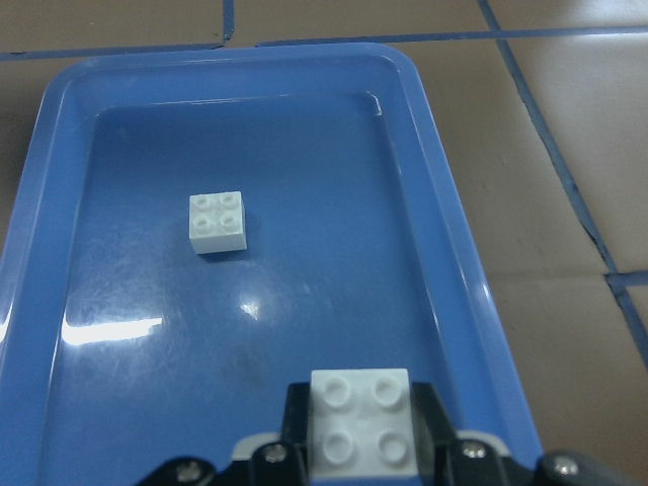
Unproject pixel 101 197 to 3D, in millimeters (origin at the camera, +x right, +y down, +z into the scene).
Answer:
(-152, -31, 319)

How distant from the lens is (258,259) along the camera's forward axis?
0.297 m

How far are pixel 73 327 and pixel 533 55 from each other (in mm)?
413

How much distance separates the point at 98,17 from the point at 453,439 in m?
0.460

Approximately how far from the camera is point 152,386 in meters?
0.256

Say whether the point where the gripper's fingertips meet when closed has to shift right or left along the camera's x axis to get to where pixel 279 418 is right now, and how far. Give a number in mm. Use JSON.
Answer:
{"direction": "left", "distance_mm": 36}

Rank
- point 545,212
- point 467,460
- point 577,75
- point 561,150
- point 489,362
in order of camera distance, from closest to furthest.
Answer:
point 467,460 < point 489,362 < point 545,212 < point 561,150 < point 577,75

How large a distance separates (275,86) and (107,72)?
123 millimetres

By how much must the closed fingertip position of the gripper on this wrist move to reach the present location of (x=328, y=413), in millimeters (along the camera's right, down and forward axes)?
(-11, -5, -14)

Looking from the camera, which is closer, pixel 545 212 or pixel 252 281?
pixel 252 281

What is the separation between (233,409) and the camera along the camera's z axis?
0.251 meters

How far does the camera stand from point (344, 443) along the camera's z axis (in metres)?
0.141

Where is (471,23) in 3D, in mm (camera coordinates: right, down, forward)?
(133, -202, 432)

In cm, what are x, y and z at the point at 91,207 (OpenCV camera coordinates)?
(-15.7, -2.4, 31.5)

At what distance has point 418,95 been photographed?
334 mm

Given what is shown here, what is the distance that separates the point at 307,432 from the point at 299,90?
0.299 m

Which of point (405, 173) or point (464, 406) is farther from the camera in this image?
point (405, 173)

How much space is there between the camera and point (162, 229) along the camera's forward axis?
30.7cm

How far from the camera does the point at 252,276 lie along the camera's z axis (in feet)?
0.955

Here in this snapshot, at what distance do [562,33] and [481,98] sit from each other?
12.4 centimetres

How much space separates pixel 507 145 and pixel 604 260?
0.108 metres

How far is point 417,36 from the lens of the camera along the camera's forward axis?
421 mm

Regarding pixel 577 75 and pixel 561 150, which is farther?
pixel 577 75

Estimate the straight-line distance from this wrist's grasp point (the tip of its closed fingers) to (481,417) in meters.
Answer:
0.105

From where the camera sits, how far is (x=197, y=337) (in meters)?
0.270

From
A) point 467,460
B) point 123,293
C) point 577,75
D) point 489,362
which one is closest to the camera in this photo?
point 467,460

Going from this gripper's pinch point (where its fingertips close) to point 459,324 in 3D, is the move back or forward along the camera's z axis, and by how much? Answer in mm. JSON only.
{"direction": "forward", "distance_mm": 99}
